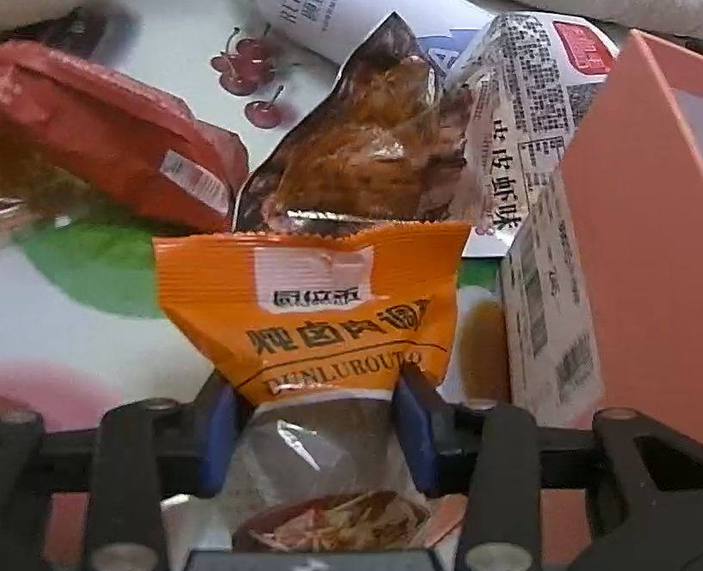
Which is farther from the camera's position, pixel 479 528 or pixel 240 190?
pixel 240 190

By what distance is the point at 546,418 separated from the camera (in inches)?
7.65

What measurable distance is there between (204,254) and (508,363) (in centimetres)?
15.0

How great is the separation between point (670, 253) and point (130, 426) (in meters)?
0.126

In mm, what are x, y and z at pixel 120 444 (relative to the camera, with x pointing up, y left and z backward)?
(-22, 31, -82)

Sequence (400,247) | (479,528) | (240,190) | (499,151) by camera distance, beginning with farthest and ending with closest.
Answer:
(499,151)
(240,190)
(400,247)
(479,528)

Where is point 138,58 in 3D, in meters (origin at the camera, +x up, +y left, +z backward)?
(0.111, 0.105, -0.288)

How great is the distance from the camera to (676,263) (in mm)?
140

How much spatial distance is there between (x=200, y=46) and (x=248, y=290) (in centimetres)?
22.3

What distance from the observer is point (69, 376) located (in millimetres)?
192

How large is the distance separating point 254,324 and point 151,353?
0.094 m

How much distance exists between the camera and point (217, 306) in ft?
0.407

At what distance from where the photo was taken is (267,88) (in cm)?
29.8

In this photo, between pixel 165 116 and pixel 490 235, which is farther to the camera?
pixel 490 235

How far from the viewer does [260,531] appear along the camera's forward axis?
122 millimetres

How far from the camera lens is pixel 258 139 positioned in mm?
276

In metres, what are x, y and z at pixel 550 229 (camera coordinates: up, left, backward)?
(0.019, -0.070, -0.216)

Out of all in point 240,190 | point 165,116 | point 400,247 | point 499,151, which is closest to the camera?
point 400,247

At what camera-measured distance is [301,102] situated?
297 millimetres

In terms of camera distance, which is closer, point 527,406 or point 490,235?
point 527,406

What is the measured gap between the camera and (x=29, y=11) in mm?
247

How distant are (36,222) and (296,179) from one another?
102 millimetres

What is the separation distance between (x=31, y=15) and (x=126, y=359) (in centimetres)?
17.4
